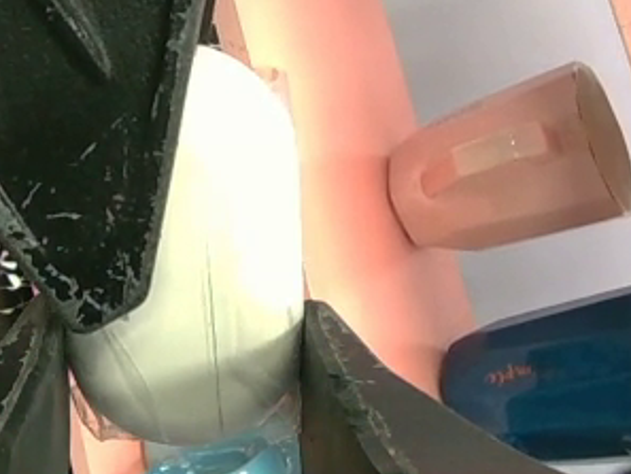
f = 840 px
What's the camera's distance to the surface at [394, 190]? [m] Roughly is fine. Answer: 0.47m.
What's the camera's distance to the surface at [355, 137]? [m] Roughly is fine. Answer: 0.46m.
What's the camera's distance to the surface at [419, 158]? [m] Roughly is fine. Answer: 0.46m.
